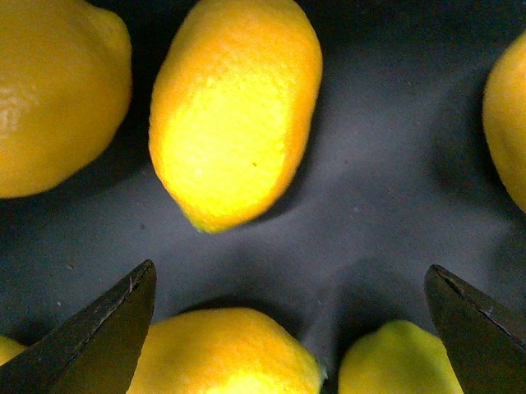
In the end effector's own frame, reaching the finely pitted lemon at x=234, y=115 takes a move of 1.6 centimeters left, 4.4 centimeters up and 1.9 centimeters forward.
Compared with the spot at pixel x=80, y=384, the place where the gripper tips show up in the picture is higher.
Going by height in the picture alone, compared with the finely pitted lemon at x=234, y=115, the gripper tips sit lower.
